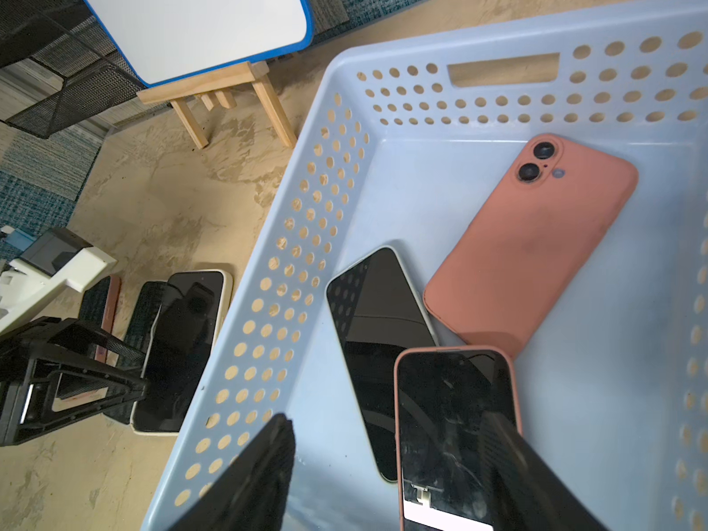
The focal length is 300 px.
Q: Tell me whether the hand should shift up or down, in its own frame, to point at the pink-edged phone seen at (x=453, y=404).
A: down
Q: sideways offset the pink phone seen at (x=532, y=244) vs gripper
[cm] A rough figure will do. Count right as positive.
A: 10
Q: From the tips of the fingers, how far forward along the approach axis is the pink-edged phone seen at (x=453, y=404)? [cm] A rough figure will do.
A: 7
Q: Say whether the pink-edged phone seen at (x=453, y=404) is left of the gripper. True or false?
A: false
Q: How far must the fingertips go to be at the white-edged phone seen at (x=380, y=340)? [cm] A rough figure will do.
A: 13
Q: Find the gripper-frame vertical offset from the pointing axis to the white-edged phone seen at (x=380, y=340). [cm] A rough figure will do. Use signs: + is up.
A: -6
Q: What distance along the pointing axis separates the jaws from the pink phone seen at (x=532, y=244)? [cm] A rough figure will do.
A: 13
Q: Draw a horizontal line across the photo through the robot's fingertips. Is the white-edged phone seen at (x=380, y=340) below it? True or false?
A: false
